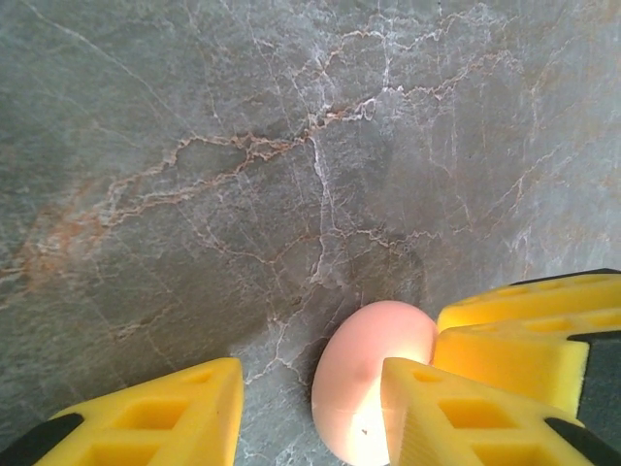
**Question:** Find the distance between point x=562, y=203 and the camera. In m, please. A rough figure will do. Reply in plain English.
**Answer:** Seen from the camera, point x=562, y=203 lies at a depth of 0.24 meters.

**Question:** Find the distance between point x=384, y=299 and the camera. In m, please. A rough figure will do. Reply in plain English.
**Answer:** Seen from the camera, point x=384, y=299 lies at a depth of 0.13 meters.

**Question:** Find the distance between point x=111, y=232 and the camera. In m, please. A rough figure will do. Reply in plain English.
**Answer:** Seen from the camera, point x=111, y=232 lies at a depth of 0.07 meters.

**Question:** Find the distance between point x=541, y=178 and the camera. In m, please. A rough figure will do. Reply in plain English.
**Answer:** Seen from the camera, point x=541, y=178 lies at a depth of 0.21 meters.

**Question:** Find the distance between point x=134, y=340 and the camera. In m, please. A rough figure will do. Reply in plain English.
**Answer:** Seen from the camera, point x=134, y=340 lies at a depth of 0.08 meters.

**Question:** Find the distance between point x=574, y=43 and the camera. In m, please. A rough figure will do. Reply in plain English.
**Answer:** Seen from the camera, point x=574, y=43 lies at a depth of 0.21 meters.

